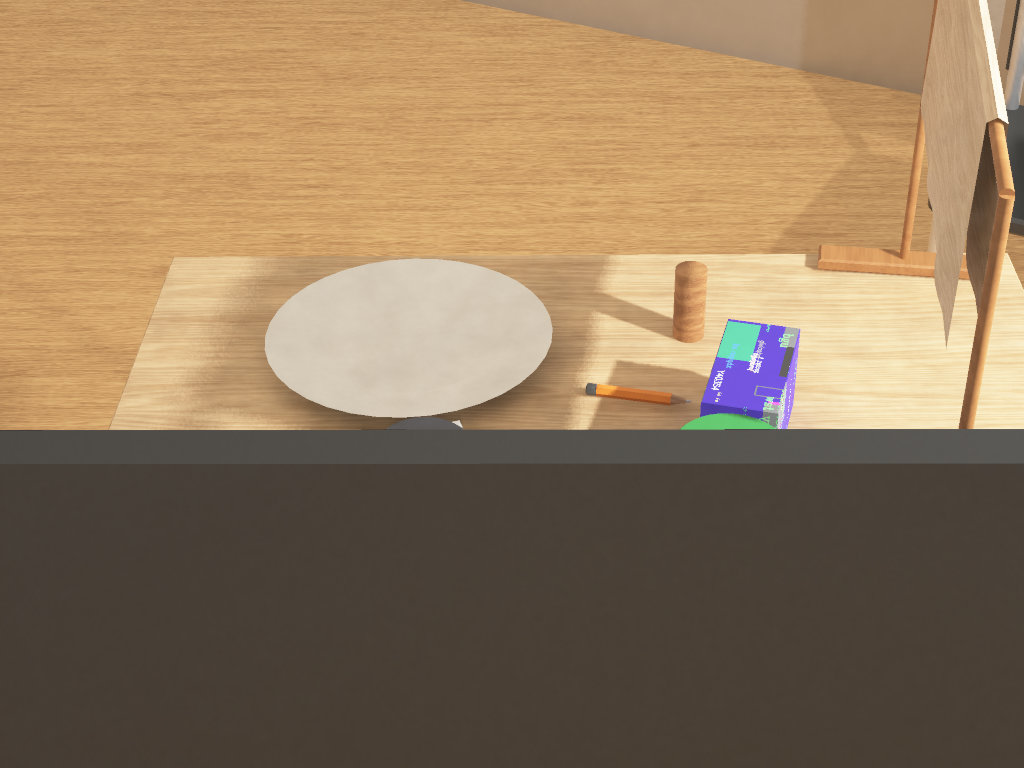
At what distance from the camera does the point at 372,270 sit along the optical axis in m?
1.55

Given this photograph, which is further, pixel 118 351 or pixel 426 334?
pixel 118 351

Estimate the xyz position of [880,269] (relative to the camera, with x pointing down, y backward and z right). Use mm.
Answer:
(-109, -1550, 350)

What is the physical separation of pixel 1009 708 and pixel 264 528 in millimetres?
296

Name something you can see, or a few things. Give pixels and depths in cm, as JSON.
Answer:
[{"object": "cylinder", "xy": [689, 301], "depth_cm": 144.1}]

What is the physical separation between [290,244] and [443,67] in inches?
37.03

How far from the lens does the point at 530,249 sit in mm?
3443

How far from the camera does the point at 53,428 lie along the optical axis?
2955 millimetres

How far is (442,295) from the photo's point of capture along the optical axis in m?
1.52

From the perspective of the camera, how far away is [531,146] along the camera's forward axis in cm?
383.2

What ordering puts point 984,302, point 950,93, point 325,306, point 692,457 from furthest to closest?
point 325,306 → point 950,93 → point 984,302 → point 692,457

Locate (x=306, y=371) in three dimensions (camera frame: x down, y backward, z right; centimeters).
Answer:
(-1.1, -141.8, -17.9)

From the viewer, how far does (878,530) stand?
23.02 inches

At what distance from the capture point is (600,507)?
582 mm

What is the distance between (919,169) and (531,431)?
1.00 metres

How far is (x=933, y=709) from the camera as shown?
2.088 ft

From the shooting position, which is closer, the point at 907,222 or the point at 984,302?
the point at 984,302

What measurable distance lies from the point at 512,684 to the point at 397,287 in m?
0.93
